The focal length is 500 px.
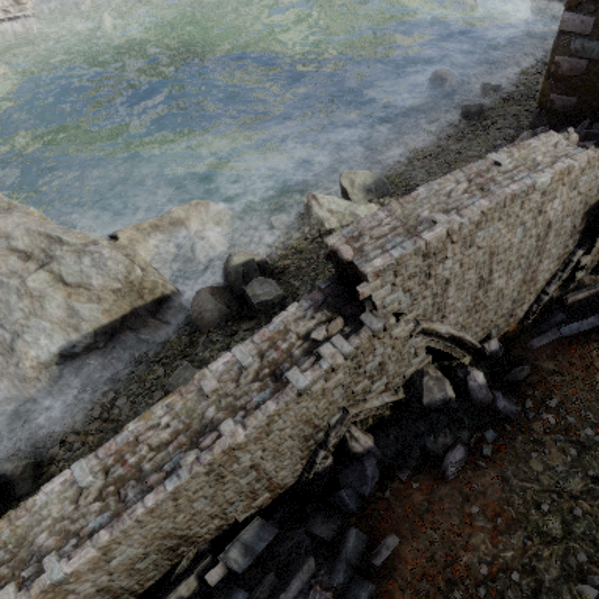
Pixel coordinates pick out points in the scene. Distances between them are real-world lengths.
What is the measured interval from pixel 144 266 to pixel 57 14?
67.5ft

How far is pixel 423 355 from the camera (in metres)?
6.88

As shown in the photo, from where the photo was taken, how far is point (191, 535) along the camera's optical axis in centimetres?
593

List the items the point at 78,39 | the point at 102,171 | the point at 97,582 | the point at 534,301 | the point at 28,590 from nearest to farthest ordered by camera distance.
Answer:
the point at 28,590, the point at 97,582, the point at 534,301, the point at 102,171, the point at 78,39

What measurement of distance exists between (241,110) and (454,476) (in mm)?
18255

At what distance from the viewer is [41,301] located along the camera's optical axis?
10.7 meters

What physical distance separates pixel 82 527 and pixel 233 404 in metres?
1.88

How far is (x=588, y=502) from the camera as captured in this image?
5.90 meters

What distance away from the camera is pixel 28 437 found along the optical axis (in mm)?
9683

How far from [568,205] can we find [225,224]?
9.49 meters

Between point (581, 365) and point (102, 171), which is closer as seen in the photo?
point (581, 365)

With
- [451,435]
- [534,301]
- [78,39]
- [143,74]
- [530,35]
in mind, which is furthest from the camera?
[78,39]

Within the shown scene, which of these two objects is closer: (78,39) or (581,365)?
(581,365)

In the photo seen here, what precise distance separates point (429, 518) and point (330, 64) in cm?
2100

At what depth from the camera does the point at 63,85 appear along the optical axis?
22909 millimetres

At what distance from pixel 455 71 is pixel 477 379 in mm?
16575

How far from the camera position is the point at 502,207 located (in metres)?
5.98

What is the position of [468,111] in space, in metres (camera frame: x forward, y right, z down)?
(15.67, 5.34, -5.81)

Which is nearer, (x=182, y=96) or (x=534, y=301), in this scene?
(x=534, y=301)

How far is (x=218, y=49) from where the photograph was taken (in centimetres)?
2454

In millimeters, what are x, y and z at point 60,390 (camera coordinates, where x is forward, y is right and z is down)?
(10421, -4691, 1853)

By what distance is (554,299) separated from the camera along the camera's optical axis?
8.06m

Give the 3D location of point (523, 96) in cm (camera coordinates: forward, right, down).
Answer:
(1590, 721, -646)
